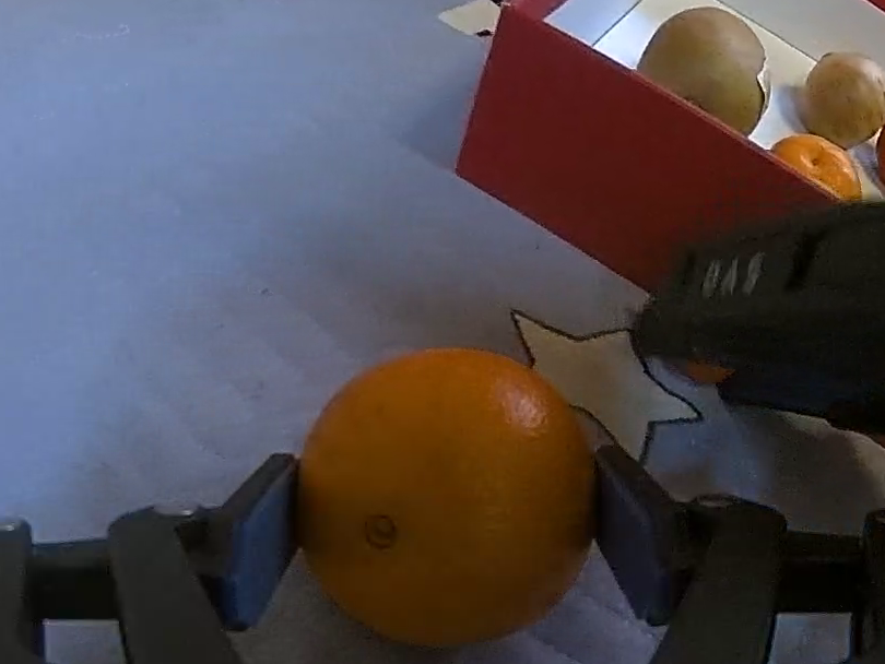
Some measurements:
[request] Is it untrue that the big orange @ (445, 476) is not left of the brown fruit @ (700, 52)?
[reply] yes
[request] Suppose you list the objects from nearest to farthest relative to the camera. Is the big orange @ (445, 476) listed later than the brown fruit @ (700, 52)?
[reply] no
[request] Assuming the lens faces north, is the big orange @ (445, 476) west or east of the brown fruit @ (700, 52)?
[reply] west
